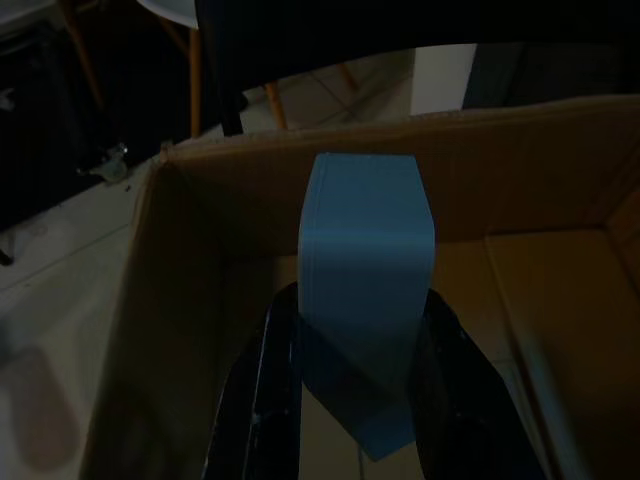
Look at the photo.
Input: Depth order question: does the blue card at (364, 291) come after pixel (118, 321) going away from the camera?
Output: no
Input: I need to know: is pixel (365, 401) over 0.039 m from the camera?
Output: yes
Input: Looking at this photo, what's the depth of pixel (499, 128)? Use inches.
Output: 12.0 in
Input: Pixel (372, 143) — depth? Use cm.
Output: 31.2 cm
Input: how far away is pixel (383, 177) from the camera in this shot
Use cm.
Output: 8.8 cm
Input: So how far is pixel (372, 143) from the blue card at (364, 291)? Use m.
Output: 0.251 m
